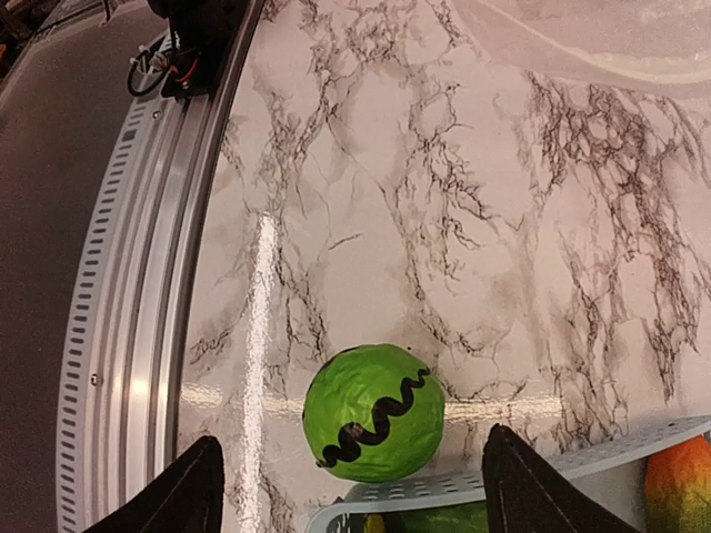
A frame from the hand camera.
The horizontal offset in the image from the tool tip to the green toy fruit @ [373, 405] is twelve millimetres right.
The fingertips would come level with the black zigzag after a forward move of fifty-three millimetres.
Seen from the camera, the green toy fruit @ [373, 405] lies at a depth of one hundred sixty-eight millimetres.
